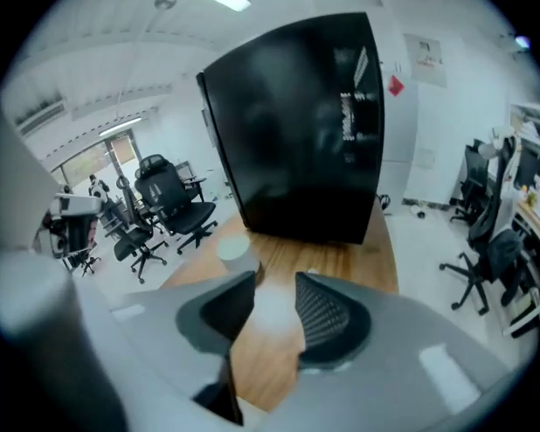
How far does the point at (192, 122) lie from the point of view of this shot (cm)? 238
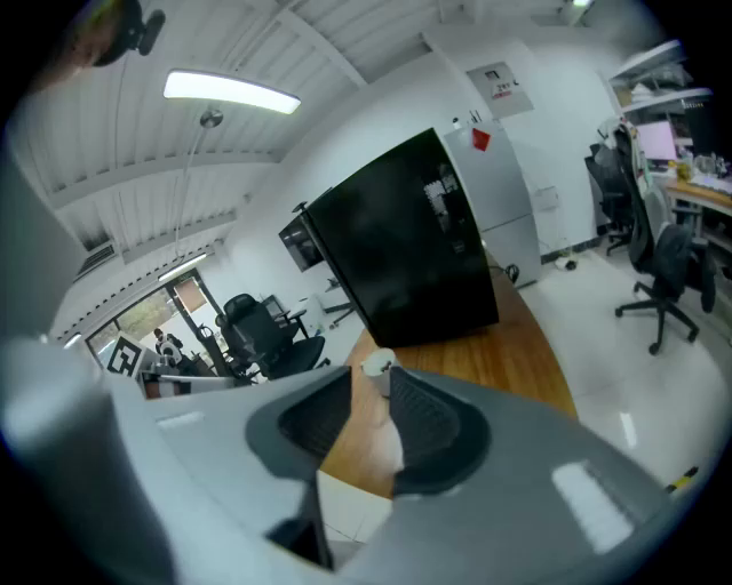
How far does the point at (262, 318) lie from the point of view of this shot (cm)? 153
